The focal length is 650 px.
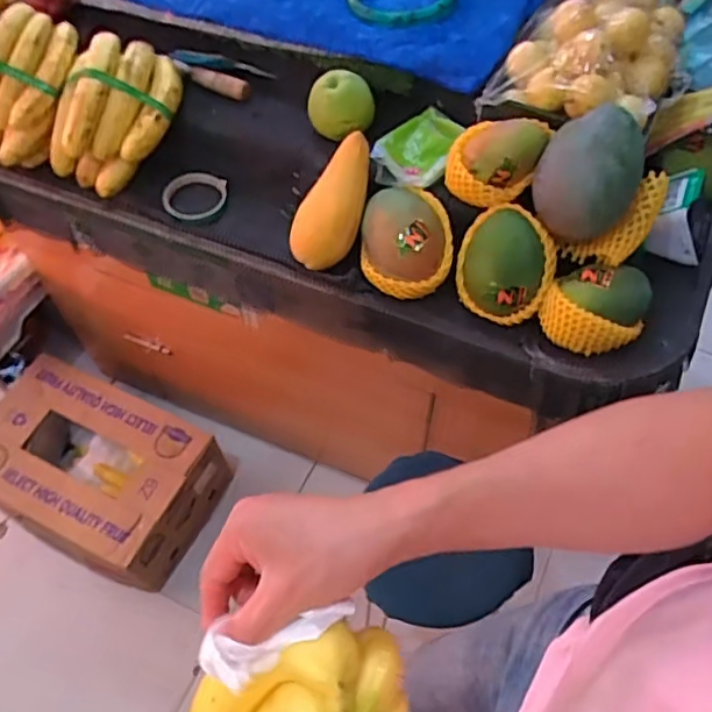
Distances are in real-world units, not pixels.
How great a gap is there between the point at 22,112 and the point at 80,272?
50.1 centimetres

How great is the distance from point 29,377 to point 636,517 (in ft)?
4.883

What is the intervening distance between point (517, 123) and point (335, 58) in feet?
0.892

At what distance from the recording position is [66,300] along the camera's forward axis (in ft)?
4.980

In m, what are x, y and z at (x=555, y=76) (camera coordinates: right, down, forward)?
(0.243, -0.337, 0.810)

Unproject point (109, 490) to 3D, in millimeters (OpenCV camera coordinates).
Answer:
(-541, 299, 1427)

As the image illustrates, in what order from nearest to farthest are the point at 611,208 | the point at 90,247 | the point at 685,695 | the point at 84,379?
the point at 685,695, the point at 611,208, the point at 90,247, the point at 84,379

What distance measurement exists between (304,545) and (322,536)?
0.44 inches

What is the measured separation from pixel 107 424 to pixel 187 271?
0.697 metres

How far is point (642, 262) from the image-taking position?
2.831 ft

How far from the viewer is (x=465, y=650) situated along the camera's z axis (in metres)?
0.691

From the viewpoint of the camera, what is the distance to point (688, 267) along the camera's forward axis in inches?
33.80

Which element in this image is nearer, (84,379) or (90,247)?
(90,247)

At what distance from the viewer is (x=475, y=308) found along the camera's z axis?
809mm

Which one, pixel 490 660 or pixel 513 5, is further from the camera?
pixel 513 5

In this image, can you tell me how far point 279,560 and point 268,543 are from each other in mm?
11

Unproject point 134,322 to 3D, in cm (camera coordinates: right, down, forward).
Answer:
(-48.6, -6.9, 144.8)

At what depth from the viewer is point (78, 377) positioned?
5.040 feet

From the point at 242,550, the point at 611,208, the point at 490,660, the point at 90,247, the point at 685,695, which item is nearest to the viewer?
the point at 685,695

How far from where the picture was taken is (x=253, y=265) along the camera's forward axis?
88.1 cm

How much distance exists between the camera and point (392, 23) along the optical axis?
36.31 inches

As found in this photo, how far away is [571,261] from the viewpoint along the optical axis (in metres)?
0.798
